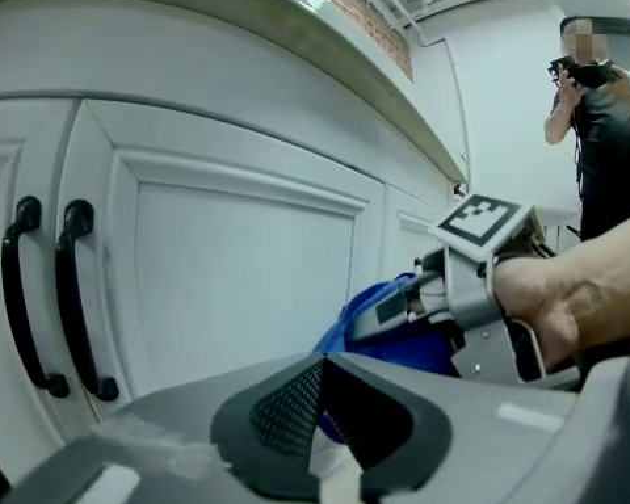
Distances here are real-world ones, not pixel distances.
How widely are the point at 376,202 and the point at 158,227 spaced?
0.697 ft

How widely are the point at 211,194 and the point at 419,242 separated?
320mm

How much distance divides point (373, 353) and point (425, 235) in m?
0.260

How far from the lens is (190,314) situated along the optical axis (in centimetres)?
11.8

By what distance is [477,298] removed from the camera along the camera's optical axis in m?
0.100

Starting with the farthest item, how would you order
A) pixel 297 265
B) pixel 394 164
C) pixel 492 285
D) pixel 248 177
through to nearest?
1. pixel 394 164
2. pixel 297 265
3. pixel 248 177
4. pixel 492 285

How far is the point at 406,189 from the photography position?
274 mm

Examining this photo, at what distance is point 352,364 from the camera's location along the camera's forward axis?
0.091 metres

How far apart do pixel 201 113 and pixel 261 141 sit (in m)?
0.047

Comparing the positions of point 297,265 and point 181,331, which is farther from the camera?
point 297,265

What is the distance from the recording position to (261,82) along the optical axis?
4.91 inches

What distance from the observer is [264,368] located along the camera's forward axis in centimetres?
8.7

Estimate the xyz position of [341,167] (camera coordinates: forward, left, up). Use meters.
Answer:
(0.186, -0.027, 0.084)

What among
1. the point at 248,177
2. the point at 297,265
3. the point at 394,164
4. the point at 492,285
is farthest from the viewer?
the point at 394,164

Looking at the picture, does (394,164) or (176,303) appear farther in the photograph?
(394,164)

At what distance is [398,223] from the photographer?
263 mm

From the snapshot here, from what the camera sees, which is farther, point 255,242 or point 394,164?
point 394,164

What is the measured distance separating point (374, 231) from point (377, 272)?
52mm

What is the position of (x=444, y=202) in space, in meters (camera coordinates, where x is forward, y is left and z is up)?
(0.394, -0.293, 0.112)

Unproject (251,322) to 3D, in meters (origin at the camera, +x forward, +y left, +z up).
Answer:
(0.146, 0.050, -0.055)

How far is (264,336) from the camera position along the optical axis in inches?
6.08

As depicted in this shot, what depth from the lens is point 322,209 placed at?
0.180m

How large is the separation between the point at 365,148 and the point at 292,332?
210mm
